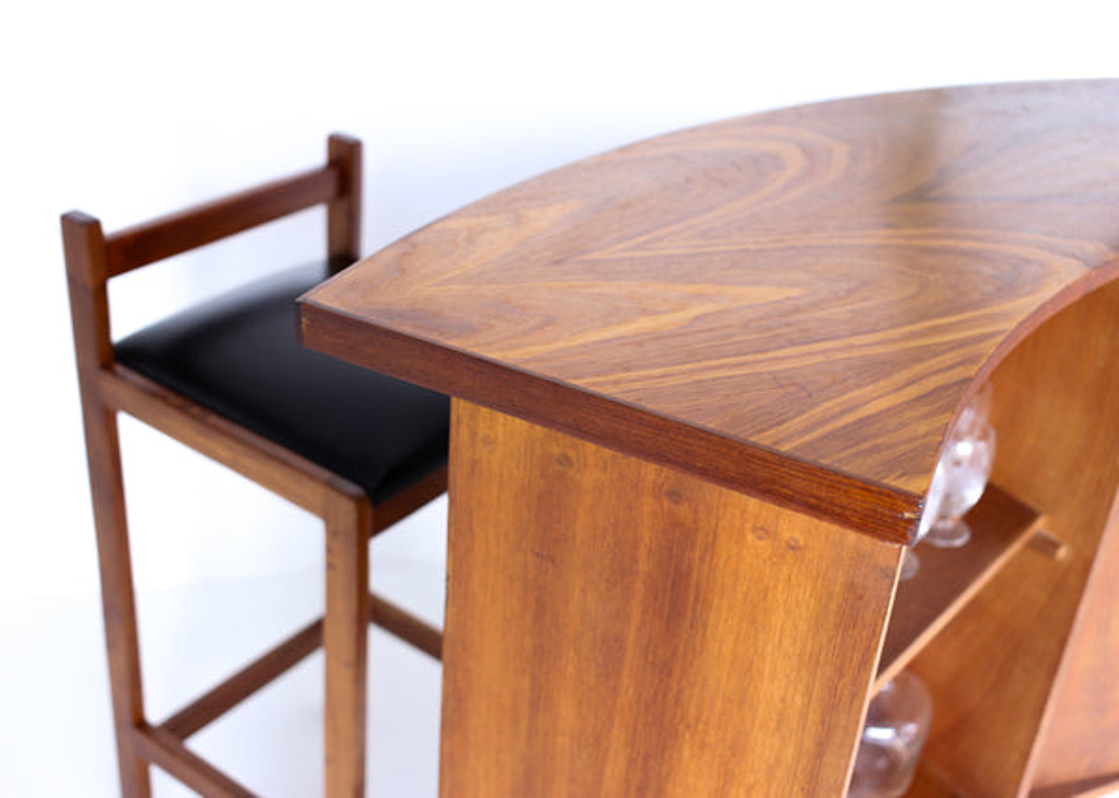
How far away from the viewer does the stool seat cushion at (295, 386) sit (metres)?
It's roughly 1.85 m from the lens.
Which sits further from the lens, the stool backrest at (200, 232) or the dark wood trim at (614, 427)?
Looks like the stool backrest.
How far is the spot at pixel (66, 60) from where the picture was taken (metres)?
I'd say 2.27 m.
